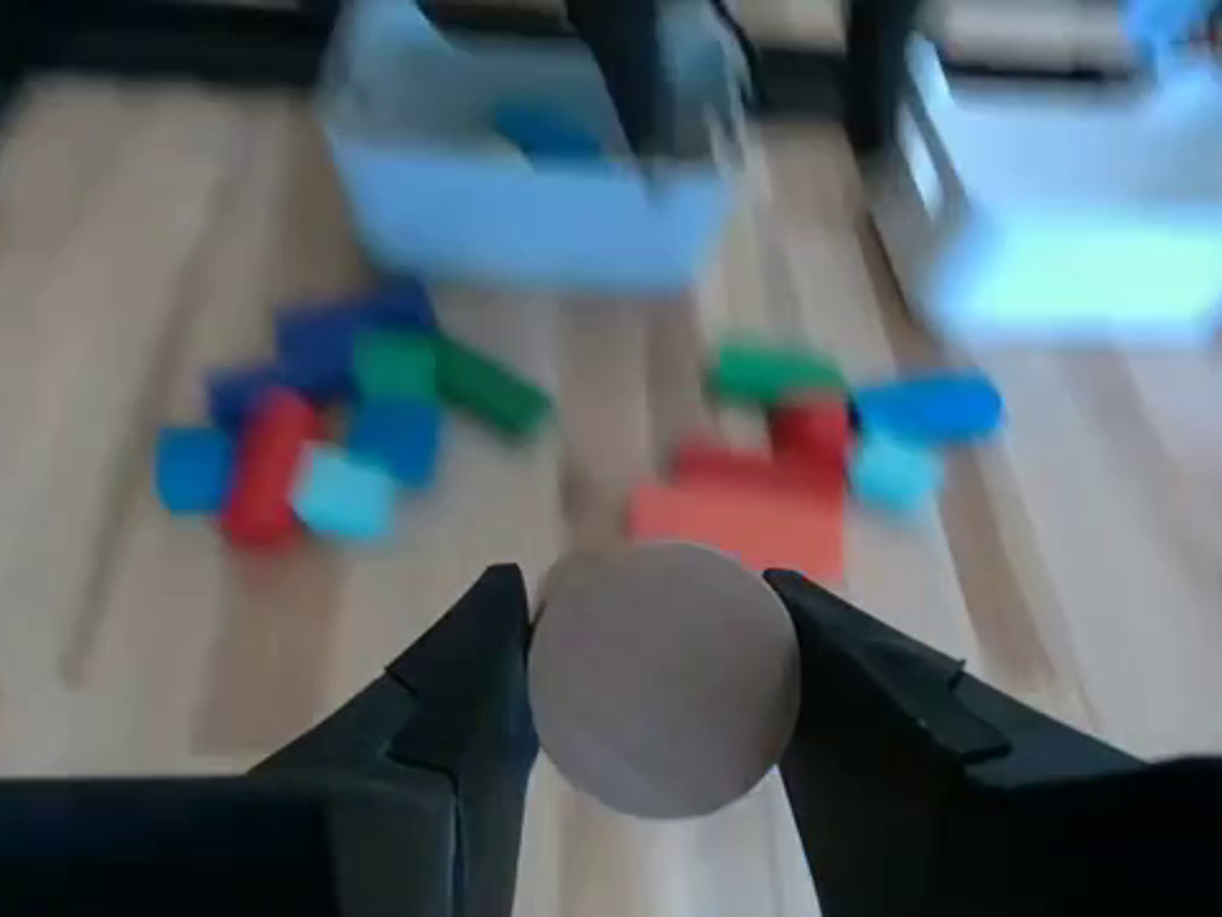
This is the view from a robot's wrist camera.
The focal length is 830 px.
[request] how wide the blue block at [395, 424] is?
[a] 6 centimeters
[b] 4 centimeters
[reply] b
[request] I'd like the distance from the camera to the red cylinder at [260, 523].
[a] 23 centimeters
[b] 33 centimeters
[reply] b
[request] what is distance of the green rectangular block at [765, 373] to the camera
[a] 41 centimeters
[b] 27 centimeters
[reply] a
